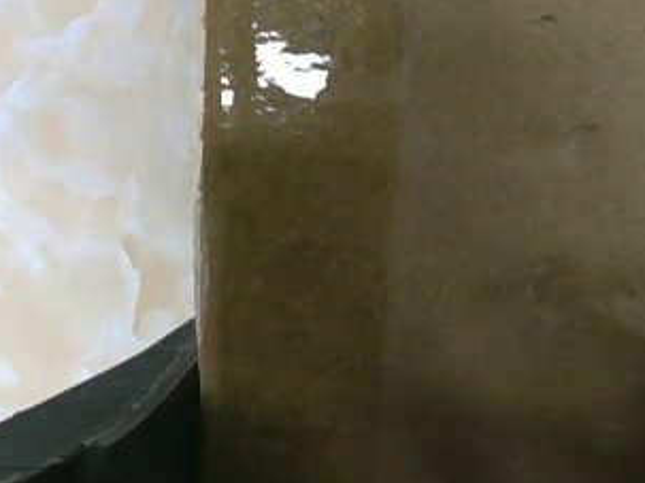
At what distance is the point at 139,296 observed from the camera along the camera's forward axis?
23.4cm

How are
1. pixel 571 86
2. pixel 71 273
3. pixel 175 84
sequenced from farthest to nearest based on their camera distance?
pixel 71 273
pixel 175 84
pixel 571 86

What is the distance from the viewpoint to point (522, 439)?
0.099m

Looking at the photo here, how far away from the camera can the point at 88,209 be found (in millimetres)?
230

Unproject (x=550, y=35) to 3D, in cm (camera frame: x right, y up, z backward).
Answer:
(2.4, 2.1, -8.3)

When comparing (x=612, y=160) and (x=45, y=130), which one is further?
(x=45, y=130)

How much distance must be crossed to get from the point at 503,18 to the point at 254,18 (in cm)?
2.6

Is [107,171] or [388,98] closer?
[388,98]

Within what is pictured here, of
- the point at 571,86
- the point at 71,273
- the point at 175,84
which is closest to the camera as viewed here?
the point at 571,86

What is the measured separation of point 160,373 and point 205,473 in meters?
0.013

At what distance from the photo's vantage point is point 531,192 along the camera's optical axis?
89 millimetres

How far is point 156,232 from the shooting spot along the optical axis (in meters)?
0.226

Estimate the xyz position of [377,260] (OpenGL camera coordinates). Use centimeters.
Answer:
(0.6, -0.2, -9.4)

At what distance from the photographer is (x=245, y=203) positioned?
0.305ft

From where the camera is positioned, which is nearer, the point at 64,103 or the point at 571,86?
the point at 571,86

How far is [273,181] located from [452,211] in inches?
0.78

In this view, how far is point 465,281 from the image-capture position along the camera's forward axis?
0.094m

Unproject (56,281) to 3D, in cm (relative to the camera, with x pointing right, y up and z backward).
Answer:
(-7.2, -1.1, -24.0)

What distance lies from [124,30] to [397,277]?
0.142m

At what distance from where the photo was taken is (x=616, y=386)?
0.316ft

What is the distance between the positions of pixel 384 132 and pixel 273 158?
12 millimetres

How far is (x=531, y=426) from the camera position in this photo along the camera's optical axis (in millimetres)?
99
